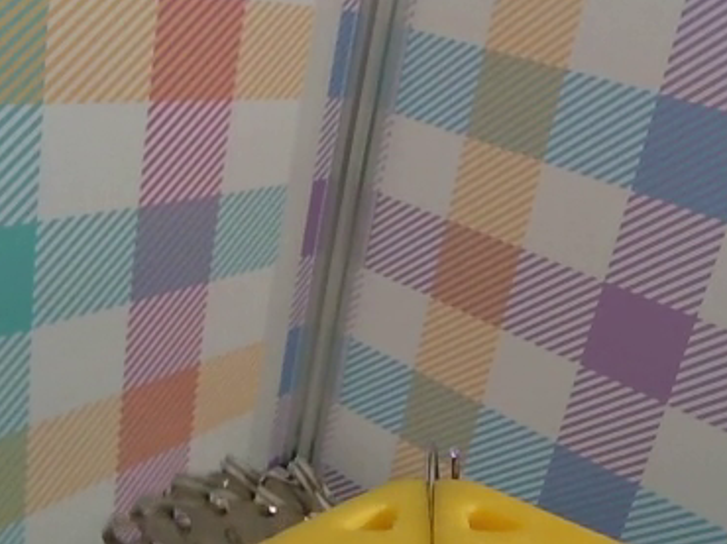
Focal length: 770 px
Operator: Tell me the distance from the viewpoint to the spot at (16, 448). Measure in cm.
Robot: 64.4 cm
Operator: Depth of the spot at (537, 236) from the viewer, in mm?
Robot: 731 mm
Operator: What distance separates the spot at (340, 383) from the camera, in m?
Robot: 0.930 m
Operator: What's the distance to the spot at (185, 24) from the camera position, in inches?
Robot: 24.2 in
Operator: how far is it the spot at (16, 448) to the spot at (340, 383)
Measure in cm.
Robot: 38.0 cm
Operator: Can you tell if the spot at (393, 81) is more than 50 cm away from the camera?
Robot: yes
